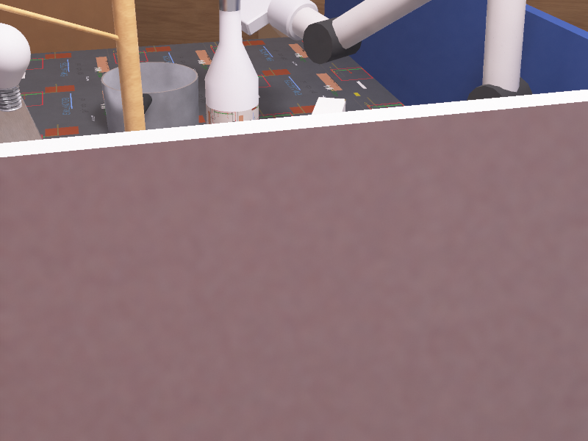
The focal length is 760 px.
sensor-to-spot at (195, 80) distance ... 1.3 m
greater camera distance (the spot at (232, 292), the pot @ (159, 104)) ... the pot @ (159, 104)
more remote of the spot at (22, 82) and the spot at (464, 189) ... the spot at (22, 82)
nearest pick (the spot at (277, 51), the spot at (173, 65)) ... the spot at (173, 65)
